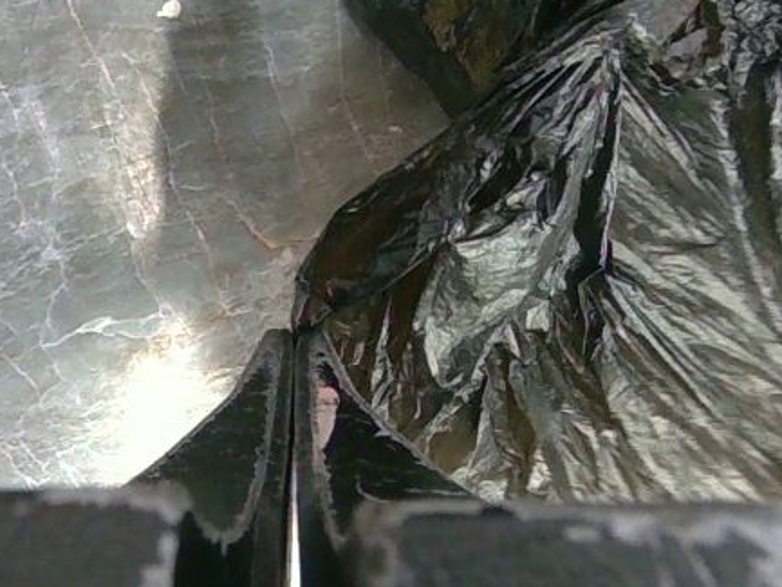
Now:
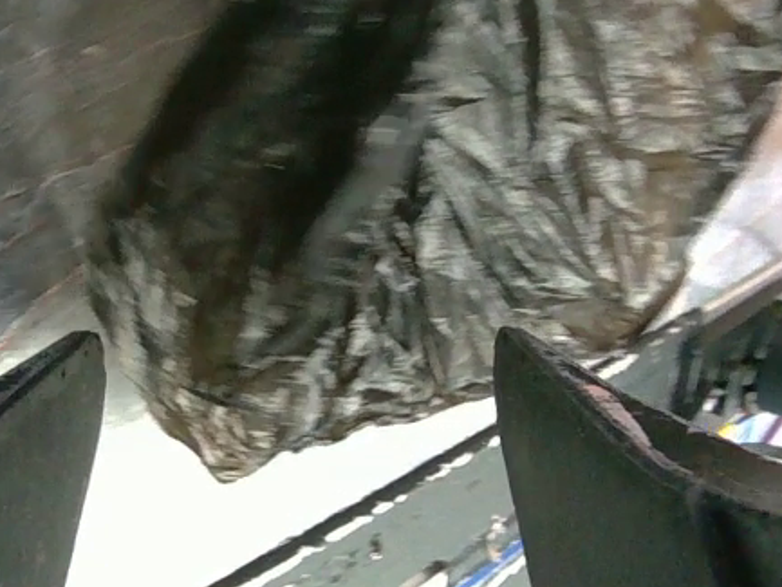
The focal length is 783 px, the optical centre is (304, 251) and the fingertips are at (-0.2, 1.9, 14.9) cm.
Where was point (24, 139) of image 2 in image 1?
[332, 194]
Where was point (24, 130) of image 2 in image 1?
[334, 187]
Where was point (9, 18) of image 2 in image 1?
[341, 98]
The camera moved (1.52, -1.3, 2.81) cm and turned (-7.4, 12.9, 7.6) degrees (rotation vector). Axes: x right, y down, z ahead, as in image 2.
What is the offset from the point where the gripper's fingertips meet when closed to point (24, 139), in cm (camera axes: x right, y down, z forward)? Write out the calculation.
Match in image 1: (332, 194)
Lens distortion: small
Corrected for the turn = (332, 194) rotated by (7.4, -12.9, -7.6) degrees = (138, 97)
Parallax in x = 138 − 24 = 114 px
Pixels from centre = 138 − 304 = -166 px
Depth = (focal length × move right − pixels from centre × move ahead) ÷ parallax = (783 × 1.52 − (-166) × 2.81) ÷ 114 = (1190.16 − (-466.46)) ÷ 114 = 1656.62 ÷ 114 = 14.5 cm
Right of the camera = (x − centre x) × depth ÷ focal length = (24 − 304) × 14.5 ÷ 783 = -5.2 cm
Down from the camera = (y − centre y) × depth ÷ focal length = (139 − 251) × 14.5 ÷ 783 = -2.1 cm
From the fingertips = (right, down, depth) − fingertips = (-5.2, -2.1, 14.5) − (-0.2, 1.9, 14.9) = (-5.0, -4.0, -0.4) cm
Would closing now pinch that exact spot? no
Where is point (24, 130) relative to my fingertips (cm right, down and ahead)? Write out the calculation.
Match in image 1: (334, 187)
Lens distortion: small
Corrected for the turn = (334, 187) rotated by (7.4, -12.9, -7.6) degrees = (139, 90)
Parallax in x = 139 − 24 = 115 px
Pixels from centre = 139 − 304 = -165 px
Depth = (focal length × move right − pixels from centre × move ahead) ÷ parallax = (783 × 1.52 − (-165) × 2.81) ÷ 115 = (1190.16 − (-463.65)) ÷ 115 = 1653.81 ÷ 115 = 14.4 cm
Right of the camera = (x − centre x) × depth ÷ focal length = (24 − 304) × 14.4 ÷ 783 = -5.1 cm
Down from the camera = (y − centre y) × depth ÷ focal length = (130 − 251) × 14.4 ÷ 783 = -2.2 cm
From the fingertips = (right, down, depth) − fingertips = (-5.1, -2.2, 14.4) − (-0.2, 1.9, 14.9) = (-4.9, -4.1, -0.5) cm
Would closing now pinch that exact spot? no
